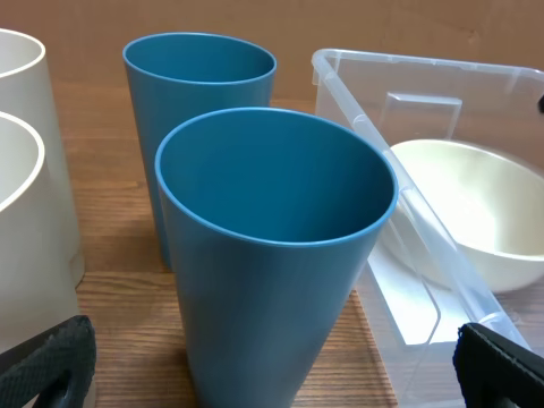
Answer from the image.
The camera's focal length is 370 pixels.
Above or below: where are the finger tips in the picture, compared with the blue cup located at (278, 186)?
In the picture, the finger tips are below the blue cup located at (278, 186).
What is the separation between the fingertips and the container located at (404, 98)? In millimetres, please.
The container located at (404, 98) is 371 millimetres away.
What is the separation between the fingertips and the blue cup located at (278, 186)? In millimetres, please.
The blue cup located at (278, 186) is 112 millimetres away.
